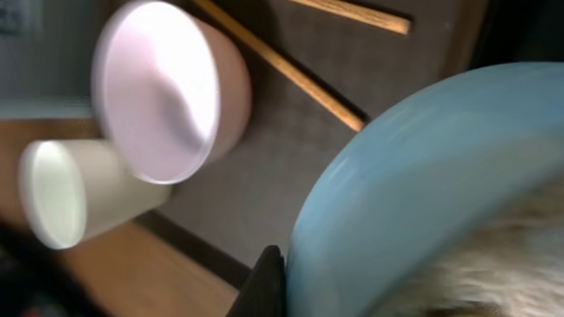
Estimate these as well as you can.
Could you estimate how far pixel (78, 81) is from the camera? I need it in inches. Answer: About 13.8 in.
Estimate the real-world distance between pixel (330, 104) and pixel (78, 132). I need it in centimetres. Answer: About 29.4 cm.
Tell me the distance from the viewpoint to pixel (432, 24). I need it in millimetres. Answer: About 190 mm.
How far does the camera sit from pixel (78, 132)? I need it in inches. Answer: About 15.6 in.
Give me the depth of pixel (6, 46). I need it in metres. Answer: About 0.298 m.
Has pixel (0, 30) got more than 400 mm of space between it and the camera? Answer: No.
